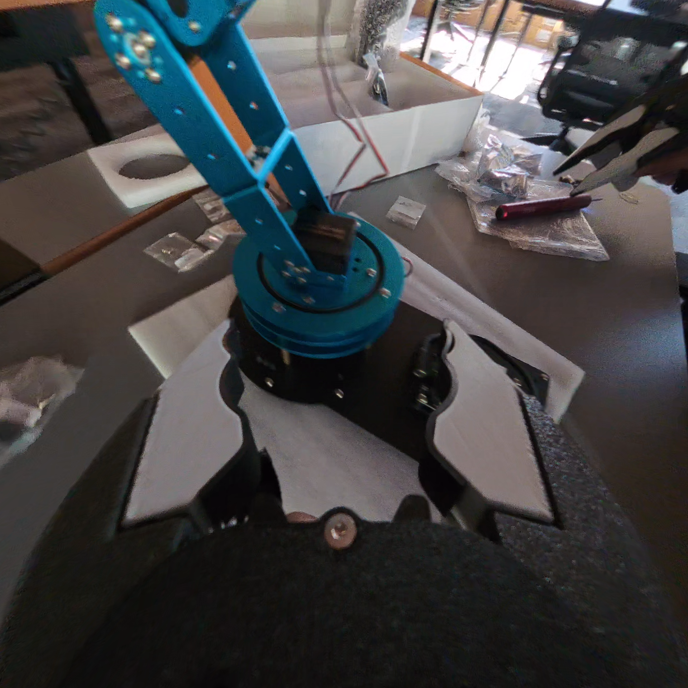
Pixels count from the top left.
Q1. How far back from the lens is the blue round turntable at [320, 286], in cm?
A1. 19

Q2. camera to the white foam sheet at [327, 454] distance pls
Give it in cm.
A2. 21

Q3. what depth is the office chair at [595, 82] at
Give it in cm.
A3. 154

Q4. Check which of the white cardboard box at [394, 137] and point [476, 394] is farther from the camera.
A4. white cardboard box at [394, 137]

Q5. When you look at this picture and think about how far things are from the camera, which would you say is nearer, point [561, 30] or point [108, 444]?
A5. point [108, 444]

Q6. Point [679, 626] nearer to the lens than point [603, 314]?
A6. Yep.

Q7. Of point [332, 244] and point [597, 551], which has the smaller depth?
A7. point [597, 551]

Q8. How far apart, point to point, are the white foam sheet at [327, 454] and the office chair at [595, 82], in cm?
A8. 240

